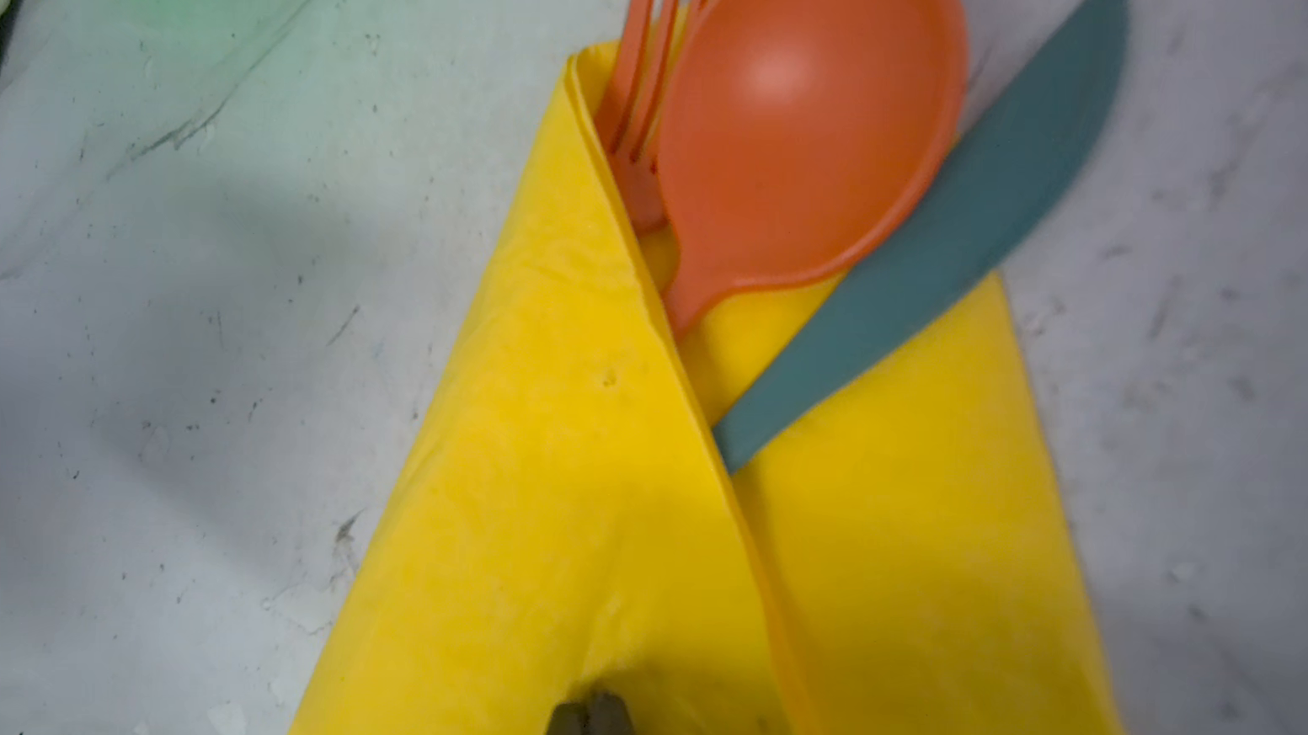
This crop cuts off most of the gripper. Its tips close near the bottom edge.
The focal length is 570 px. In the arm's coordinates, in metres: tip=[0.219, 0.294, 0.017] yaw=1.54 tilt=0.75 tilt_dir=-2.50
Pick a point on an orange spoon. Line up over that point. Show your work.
Orange spoon: pixel (809, 114)
Going straight down, the gripper lands at: (597, 715)
Error right in the picture ≈ 0.041 m
Error up in the picture ≈ 0.085 m
Picture right, in the arm's axes = (cos(yaw), sin(yaw)) = (cos(1.54), sin(1.54)) = (0.031, 1.000)
Picture up, in the arm's axes = (-sin(yaw), cos(yaw)) = (-1.000, 0.031)
Move = error right * picture right + error up * picture up = 0.041 * (0.031, 1.000) + 0.085 * (-1.000, 0.031) = (-0.084, 0.044) m
Target = tip + move = (0.219, 0.294) + (-0.084, 0.044) = (0.135, 0.338) m
Distance to move = sqrt((-0.084)^2 + 0.044^2) = 0.095 m
Lined up before moving (within 0.02 m)? 0.095 >= 0.02, so no
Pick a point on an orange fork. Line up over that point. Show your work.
Orange fork: pixel (624, 120)
Going straight down, the gripper lands at: (597, 715)
Error right in the picture ≈ 0.011 m
Error up in the picture ≈ 0.096 m
Picture right, in the arm's axes = (cos(yaw), sin(yaw)) = (cos(1.54), sin(1.54)) = (0.031, 1.000)
Picture up, in the arm's axes = (-sin(yaw), cos(yaw)) = (-1.000, 0.031)
Move = error right * picture right + error up * picture up = 0.011 * (0.031, 1.000) + 0.096 * (-1.000, 0.031) = (-0.096, 0.014) m
Target = tip + move = (0.219, 0.294) + (-0.096, 0.014) = (0.123, 0.308) m
Distance to move = sqrt((-0.096)^2 + 0.014^2) = 0.097 m
Lined up before moving (within 0.02 m)? 0.097 >= 0.02, so no
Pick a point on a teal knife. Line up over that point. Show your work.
Teal knife: pixel (1011, 166)
Going straight down, the gripper lands at: (597, 715)
Error right in the picture ≈ 0.064 m
Error up in the picture ≈ 0.077 m
Picture right, in the arm's axes = (cos(yaw), sin(yaw)) = (cos(1.54), sin(1.54)) = (0.031, 1.000)
Picture up, in the arm's axes = (-sin(yaw), cos(yaw)) = (-1.000, 0.031)
Move = error right * picture right + error up * picture up = 0.064 * (0.031, 1.000) + 0.077 * (-1.000, 0.031) = (-0.075, 0.066) m
Target = tip + move = (0.219, 0.294) + (-0.075, 0.066) = (0.144, 0.360) m
Distance to move = sqrt((-0.075)^2 + 0.066^2) = 0.100 m
Lined up before moving (within 0.02 m)? 0.100 >= 0.02, so no
